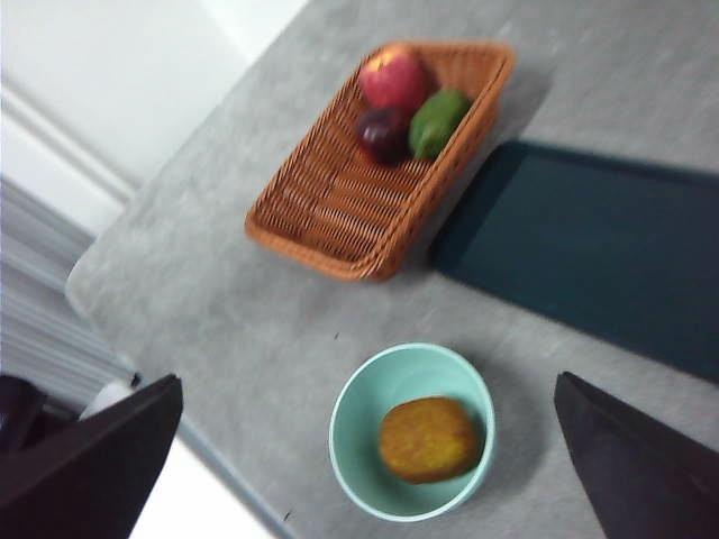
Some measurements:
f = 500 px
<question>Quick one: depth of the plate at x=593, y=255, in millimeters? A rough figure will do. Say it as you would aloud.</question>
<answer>Four hundred seven millimetres</answer>
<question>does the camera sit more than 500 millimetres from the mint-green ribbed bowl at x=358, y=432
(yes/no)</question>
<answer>No</answer>
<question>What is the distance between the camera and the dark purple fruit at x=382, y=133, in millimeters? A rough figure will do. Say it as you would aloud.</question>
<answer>Five hundred twelve millimetres</answer>
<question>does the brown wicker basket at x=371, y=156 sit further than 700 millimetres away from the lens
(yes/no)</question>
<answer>No</answer>
